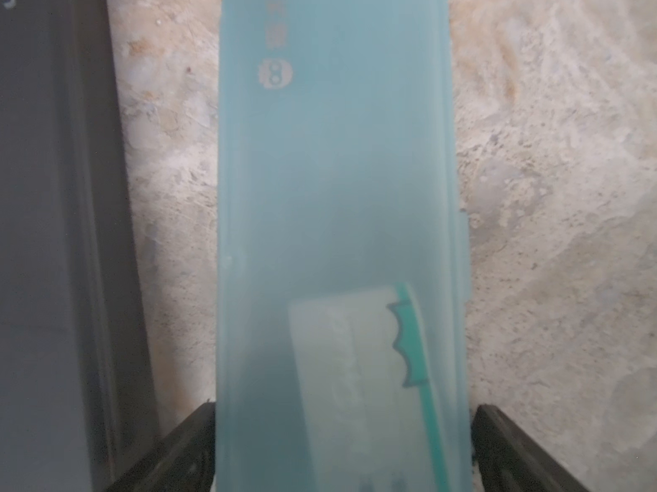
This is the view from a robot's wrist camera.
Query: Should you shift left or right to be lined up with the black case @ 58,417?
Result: left
